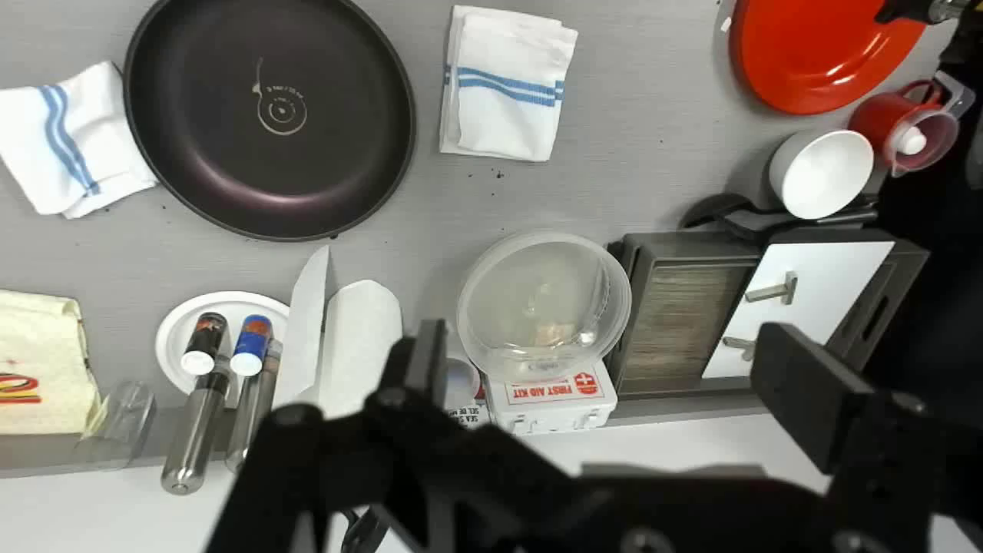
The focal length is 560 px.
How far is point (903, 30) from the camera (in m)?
0.725
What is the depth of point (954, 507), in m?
0.116
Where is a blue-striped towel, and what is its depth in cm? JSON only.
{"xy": [81, 146], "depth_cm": 64.1}
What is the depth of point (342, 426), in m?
0.111
